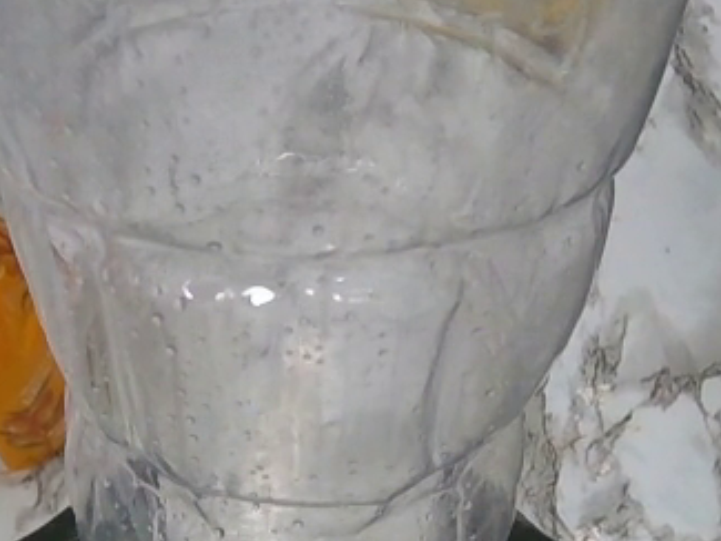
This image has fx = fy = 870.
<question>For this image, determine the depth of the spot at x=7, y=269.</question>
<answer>Around 0.249m</answer>
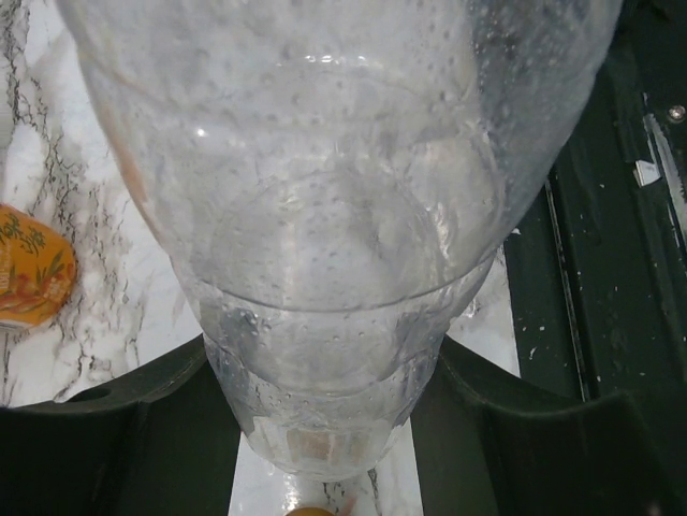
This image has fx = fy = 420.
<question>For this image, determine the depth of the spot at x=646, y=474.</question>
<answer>Around 0.033m</answer>
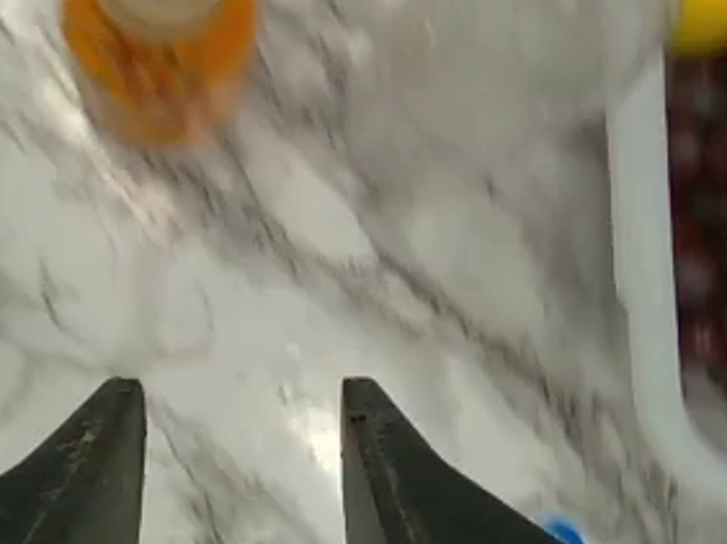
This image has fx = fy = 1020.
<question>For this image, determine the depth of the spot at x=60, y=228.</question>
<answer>Around 0.368m</answer>
